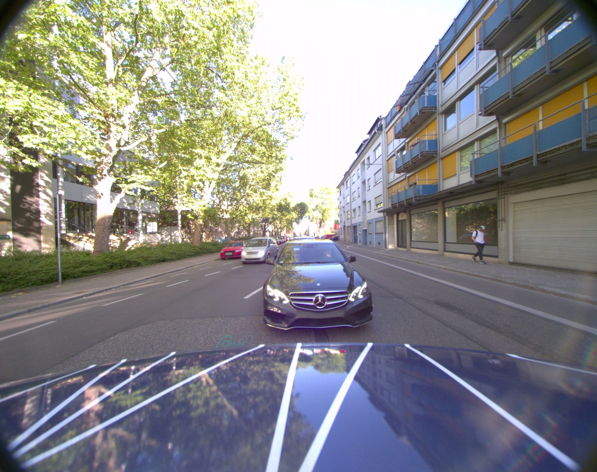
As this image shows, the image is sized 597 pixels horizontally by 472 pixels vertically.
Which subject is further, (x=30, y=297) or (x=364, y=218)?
(x=364, y=218)

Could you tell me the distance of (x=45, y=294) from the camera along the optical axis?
6874 millimetres

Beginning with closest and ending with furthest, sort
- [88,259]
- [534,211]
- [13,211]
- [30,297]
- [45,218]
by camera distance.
[30,297]
[534,211]
[88,259]
[13,211]
[45,218]

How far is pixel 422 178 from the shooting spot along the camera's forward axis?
49.3 feet

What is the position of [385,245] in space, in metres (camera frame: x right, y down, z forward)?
(8.89, 0.77, 21.63)

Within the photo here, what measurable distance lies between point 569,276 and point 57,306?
15.5m

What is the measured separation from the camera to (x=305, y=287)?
11.1 feet

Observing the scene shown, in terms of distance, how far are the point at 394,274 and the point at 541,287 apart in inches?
162

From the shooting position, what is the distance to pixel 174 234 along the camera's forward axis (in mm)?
40840

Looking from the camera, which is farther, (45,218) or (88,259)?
(45,218)

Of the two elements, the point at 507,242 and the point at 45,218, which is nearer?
the point at 507,242

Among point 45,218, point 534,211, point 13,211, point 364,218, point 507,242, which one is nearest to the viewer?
point 534,211

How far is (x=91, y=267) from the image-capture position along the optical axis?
897 centimetres

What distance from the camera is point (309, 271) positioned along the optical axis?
4.27 metres

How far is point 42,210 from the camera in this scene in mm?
13500

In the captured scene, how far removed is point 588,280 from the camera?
21.0 feet

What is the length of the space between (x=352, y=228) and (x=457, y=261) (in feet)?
83.0

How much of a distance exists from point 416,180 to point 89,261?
20.0 m

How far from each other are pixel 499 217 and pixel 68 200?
31.8 metres

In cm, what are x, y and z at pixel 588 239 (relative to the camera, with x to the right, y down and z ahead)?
(881, 3, 639)

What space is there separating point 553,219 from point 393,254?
30.2 feet

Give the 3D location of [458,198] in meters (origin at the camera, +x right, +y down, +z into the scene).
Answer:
(8.70, -2.18, 11.48)

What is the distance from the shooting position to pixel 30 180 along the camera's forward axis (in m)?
13.0
